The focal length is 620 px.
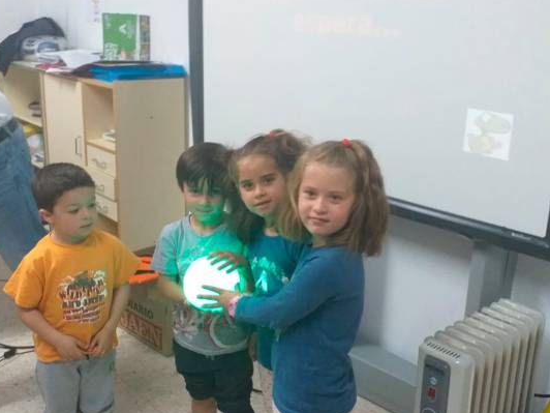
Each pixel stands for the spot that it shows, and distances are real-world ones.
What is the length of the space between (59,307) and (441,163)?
113cm

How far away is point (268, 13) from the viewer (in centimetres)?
220

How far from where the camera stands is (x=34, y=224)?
1.96 metres

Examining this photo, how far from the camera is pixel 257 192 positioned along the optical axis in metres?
1.32

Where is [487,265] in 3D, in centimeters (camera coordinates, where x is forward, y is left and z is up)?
(178, -61, -17)

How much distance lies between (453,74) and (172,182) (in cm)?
169

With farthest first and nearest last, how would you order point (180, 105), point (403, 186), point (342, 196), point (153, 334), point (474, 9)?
point (180, 105) → point (153, 334) → point (403, 186) → point (474, 9) → point (342, 196)

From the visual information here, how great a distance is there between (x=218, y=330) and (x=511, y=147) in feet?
2.92

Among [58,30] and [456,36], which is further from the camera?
[58,30]

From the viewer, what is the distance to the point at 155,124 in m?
2.92

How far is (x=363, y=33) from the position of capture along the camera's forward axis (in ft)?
6.23

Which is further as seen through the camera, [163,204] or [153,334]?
[163,204]

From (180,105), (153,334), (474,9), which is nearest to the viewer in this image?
(474,9)

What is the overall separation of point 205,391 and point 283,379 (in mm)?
410

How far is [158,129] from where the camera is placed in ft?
9.62

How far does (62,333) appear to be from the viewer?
1.61m

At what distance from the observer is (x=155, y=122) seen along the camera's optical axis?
2.91m

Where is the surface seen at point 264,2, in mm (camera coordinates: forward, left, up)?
(2206, 39, 726)

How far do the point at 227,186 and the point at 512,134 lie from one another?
30.0 inches

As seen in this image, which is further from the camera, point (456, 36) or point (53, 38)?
point (53, 38)

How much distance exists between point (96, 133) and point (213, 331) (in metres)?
1.86

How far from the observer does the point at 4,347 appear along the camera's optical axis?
8.10ft

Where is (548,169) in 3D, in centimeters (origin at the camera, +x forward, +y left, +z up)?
(156, -69, 9)
